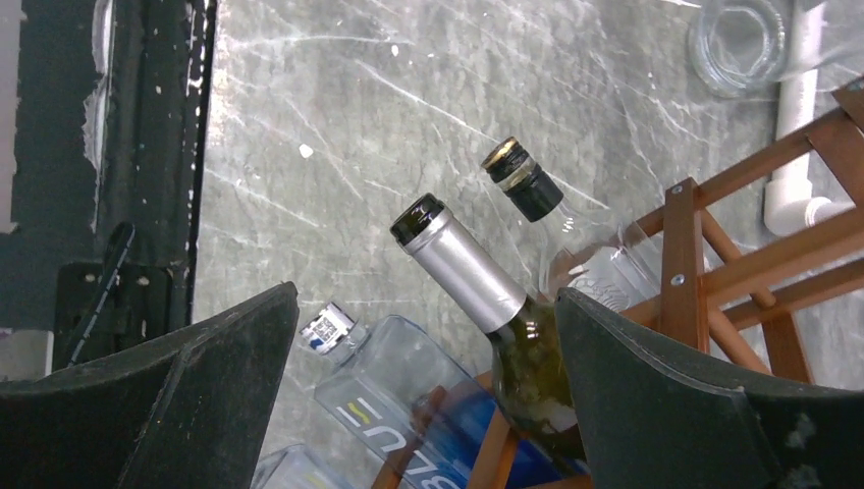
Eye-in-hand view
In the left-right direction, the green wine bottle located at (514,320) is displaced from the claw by 40 mm to the right.
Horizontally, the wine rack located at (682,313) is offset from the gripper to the right.
